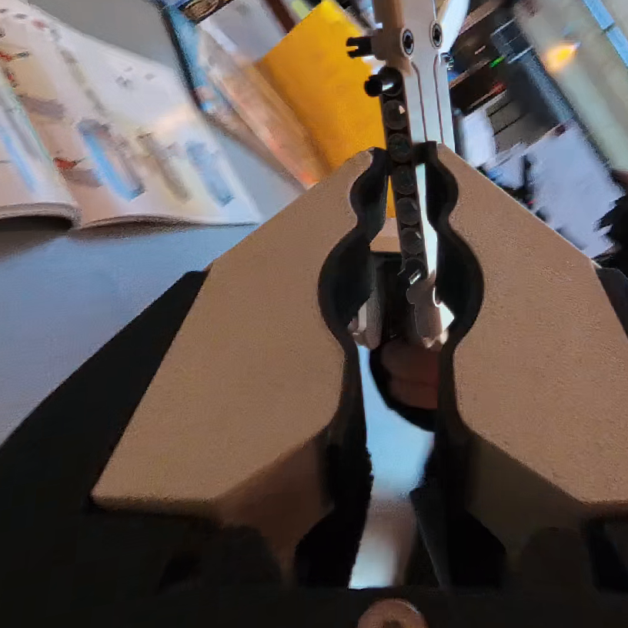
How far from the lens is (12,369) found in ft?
0.677

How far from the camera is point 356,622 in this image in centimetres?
5.7

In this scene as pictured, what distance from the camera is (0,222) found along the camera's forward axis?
231 millimetres

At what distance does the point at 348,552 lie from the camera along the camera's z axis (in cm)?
26.9

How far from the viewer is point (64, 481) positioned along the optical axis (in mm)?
76

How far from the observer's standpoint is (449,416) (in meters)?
0.074

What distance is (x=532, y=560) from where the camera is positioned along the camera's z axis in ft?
0.200

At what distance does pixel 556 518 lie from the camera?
0.214 feet

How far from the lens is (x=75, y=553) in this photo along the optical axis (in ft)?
0.228
